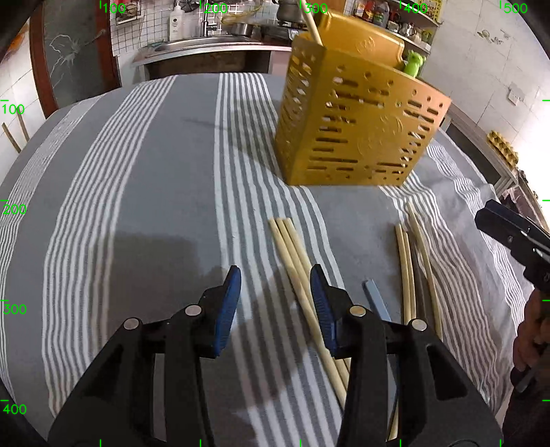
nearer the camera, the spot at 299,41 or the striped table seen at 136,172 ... the spot at 299,41
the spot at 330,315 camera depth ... 0.077 meters
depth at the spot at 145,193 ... 0.168 meters
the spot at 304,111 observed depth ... 0.144 meters
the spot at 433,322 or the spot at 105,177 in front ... the spot at 433,322
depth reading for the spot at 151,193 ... 0.169 meters
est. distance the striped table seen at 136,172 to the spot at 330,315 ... 0.211 meters
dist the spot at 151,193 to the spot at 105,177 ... 0.074 meters
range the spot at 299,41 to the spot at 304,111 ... 0.066 meters
